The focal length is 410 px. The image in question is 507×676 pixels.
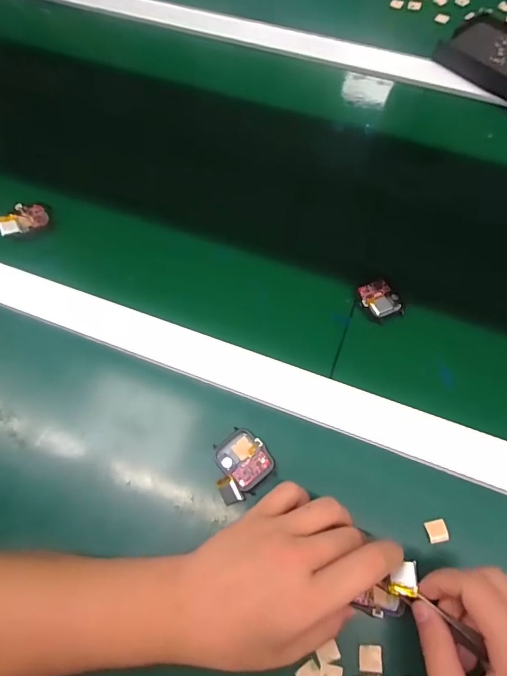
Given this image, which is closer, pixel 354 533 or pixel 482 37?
pixel 354 533

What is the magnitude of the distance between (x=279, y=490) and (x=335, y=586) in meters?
0.072

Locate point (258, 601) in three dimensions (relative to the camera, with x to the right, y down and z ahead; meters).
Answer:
(0.003, 0.157, 0.232)

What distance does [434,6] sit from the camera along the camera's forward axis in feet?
1.904

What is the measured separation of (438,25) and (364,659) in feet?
2.372

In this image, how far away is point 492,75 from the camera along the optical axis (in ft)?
1.650

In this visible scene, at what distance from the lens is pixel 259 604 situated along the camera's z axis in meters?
0.231

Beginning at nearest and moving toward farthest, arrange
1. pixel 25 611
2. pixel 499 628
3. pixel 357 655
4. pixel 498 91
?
1. pixel 499 628
2. pixel 25 611
3. pixel 357 655
4. pixel 498 91

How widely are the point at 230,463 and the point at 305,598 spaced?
0.380ft

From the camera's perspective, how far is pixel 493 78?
50.4 cm

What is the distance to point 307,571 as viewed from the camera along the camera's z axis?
23.0 cm

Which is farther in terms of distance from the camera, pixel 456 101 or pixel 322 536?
pixel 456 101

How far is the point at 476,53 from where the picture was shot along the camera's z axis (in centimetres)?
51.4

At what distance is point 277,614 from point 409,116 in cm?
56.9

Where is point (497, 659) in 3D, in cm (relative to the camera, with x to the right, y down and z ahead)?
(13.3, 17.6, 21.3)

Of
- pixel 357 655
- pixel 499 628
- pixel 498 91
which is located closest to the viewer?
pixel 499 628

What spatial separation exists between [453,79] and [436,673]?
0.599 metres

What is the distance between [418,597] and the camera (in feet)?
0.863

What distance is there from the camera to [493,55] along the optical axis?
1.685 feet

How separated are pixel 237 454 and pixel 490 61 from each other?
21.35 inches

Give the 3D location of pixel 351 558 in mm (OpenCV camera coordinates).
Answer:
(58, 131, 235)

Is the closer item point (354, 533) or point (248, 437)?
point (354, 533)

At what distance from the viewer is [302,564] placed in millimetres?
235
